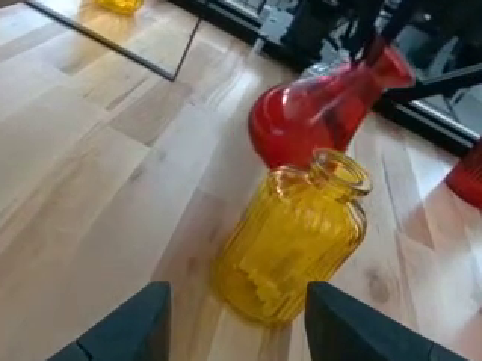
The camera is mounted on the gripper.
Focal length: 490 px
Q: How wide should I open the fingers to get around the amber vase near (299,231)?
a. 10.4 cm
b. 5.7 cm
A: b.
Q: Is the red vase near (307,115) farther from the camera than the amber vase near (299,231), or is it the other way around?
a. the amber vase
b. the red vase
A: b.
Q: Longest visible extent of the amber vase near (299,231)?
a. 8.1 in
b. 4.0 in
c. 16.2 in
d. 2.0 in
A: b.
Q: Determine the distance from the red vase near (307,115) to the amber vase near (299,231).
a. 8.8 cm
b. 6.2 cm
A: a.
